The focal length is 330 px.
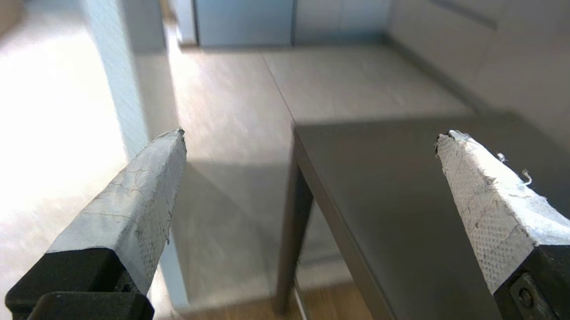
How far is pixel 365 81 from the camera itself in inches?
74.10

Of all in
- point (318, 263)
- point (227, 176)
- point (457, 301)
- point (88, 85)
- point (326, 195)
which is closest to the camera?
point (457, 301)

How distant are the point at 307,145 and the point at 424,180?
156 millimetres

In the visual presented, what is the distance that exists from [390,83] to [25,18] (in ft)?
8.17

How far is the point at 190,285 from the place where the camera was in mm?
871

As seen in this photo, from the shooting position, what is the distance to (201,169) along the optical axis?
122.2 cm

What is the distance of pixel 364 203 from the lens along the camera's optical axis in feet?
1.23

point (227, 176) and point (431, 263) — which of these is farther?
point (227, 176)

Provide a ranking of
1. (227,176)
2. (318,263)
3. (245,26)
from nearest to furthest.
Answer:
(318,263) < (227,176) < (245,26)

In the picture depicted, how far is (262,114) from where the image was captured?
154.8 cm

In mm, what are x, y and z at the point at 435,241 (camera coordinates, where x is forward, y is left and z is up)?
(336, -154, -83)

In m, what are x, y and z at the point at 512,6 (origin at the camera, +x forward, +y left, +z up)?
(1.396, -0.979, 0.662)

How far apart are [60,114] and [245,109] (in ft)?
2.61

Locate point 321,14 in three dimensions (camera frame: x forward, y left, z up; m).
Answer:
(2.176, -0.245, 0.969)

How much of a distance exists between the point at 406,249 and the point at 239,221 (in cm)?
77.4

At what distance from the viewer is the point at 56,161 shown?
1.18 m

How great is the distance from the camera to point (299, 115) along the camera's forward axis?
1572mm

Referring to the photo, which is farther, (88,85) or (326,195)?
(88,85)

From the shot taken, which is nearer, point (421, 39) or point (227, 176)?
point (227, 176)

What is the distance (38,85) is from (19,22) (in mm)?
976

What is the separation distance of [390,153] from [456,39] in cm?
160.2

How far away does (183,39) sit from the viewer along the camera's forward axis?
6.627ft

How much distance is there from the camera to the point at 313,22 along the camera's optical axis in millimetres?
2196
